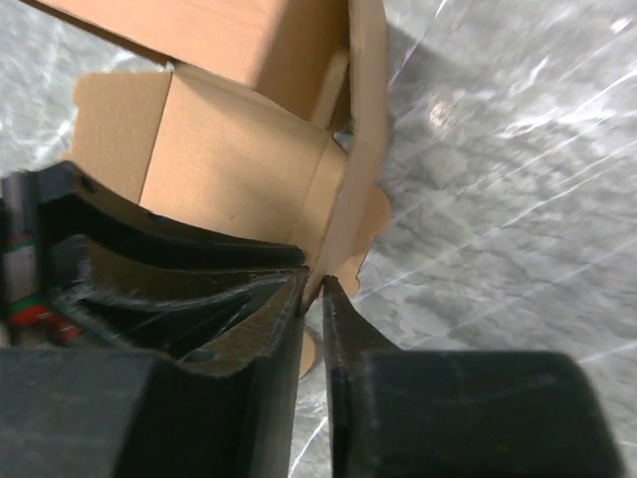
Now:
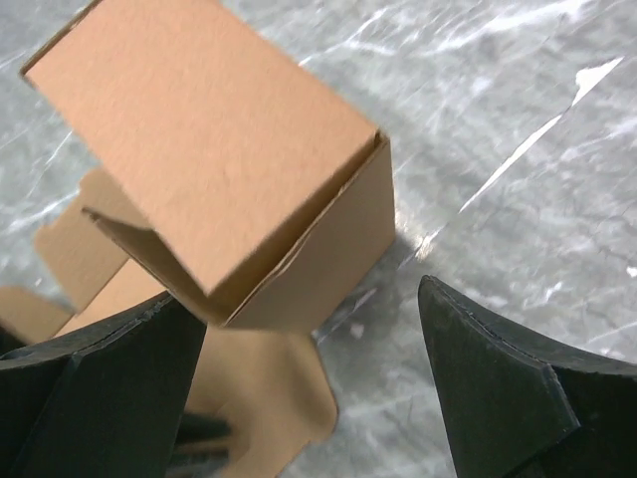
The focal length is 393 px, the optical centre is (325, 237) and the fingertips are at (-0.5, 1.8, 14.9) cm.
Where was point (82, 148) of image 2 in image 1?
[69, 64]
